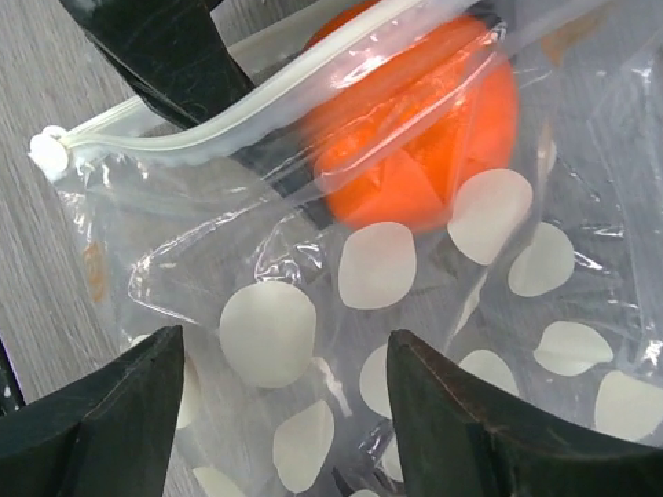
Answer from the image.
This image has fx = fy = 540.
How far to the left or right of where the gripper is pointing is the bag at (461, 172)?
Right: 0.053 m
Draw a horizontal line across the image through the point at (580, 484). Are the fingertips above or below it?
Above
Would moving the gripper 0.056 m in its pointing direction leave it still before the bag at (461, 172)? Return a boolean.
False
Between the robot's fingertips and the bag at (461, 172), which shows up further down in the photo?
The robot's fingertips
